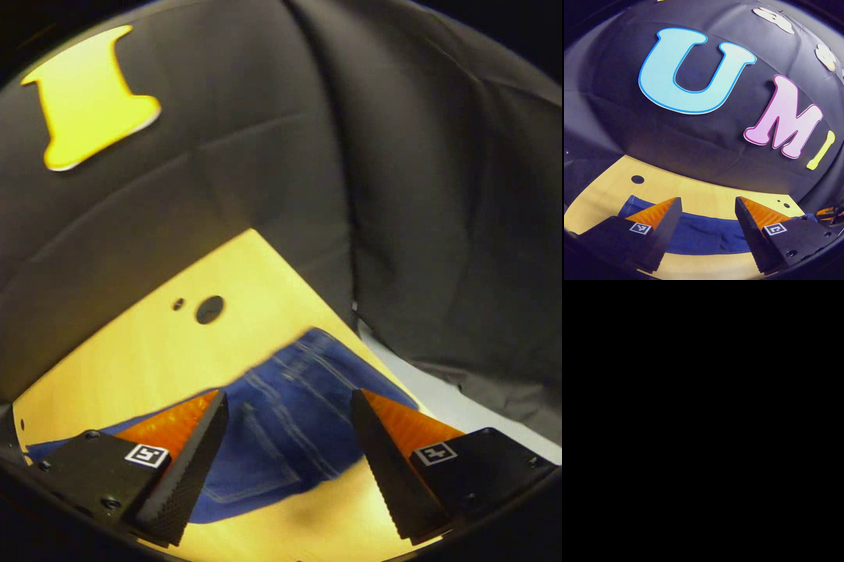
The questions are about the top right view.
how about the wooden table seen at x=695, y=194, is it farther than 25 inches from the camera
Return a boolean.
False
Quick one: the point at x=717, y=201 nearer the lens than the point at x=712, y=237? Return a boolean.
False
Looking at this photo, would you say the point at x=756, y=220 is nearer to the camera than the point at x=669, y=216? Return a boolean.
True
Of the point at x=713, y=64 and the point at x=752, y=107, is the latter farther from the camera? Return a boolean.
True
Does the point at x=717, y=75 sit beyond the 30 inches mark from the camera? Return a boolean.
False
